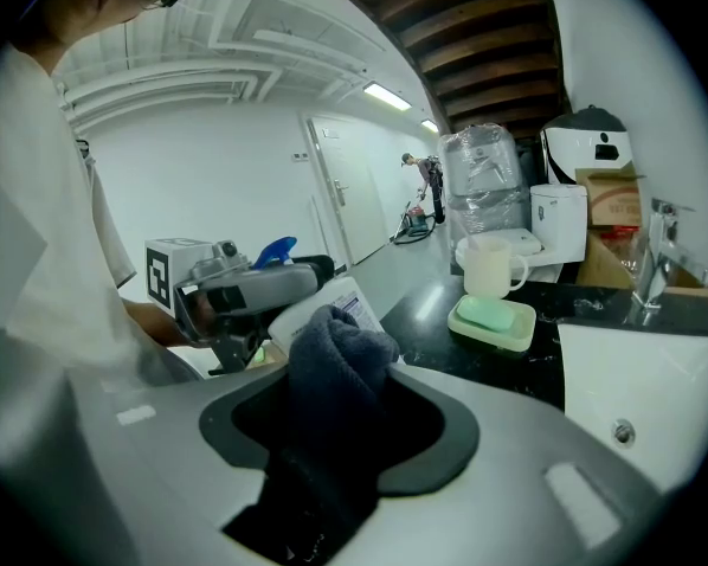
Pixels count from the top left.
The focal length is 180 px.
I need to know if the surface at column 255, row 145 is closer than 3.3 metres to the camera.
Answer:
yes
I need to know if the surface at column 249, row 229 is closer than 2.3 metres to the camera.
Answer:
yes
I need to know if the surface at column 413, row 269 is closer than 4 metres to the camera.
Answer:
yes
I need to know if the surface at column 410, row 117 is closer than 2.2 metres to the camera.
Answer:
no
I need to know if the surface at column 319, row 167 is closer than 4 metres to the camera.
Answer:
yes
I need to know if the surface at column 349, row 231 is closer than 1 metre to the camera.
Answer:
no
